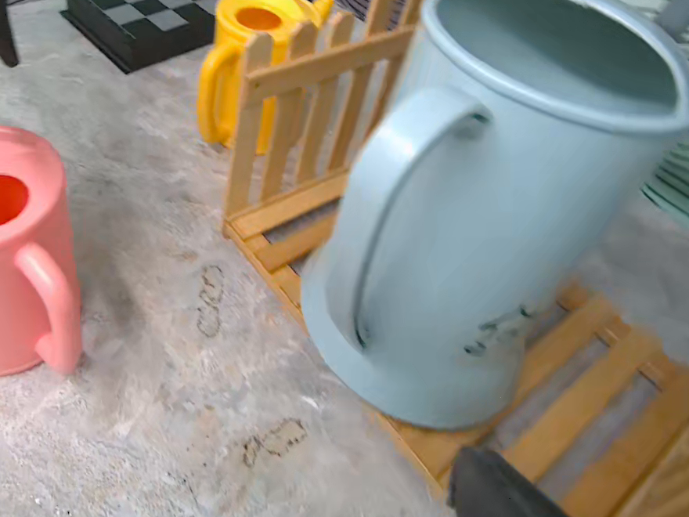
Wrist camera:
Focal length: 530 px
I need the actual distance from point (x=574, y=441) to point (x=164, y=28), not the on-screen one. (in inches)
Approximately 19.2 inches.

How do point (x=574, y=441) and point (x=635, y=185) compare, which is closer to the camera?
Point (x=635, y=185).

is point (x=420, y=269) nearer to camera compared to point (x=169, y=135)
Yes.

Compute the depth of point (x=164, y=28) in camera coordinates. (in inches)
Approximately 20.9 inches.

